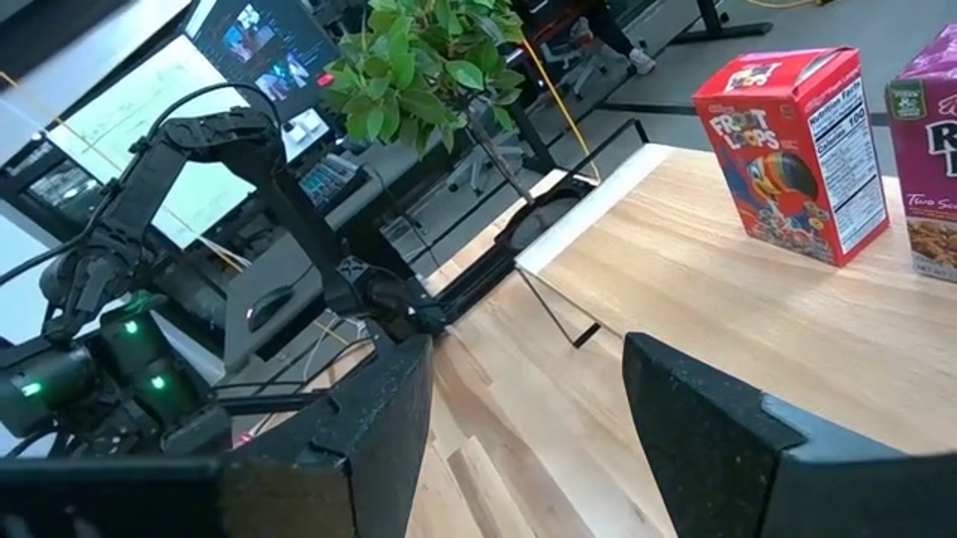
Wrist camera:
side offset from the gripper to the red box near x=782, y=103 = right 13.9cm
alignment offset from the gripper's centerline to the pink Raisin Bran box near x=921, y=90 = right 16.8cm, up 5.5cm
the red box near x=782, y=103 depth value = 24.5cm
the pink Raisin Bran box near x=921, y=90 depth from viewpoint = 19.8cm
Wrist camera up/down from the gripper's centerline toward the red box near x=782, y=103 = up
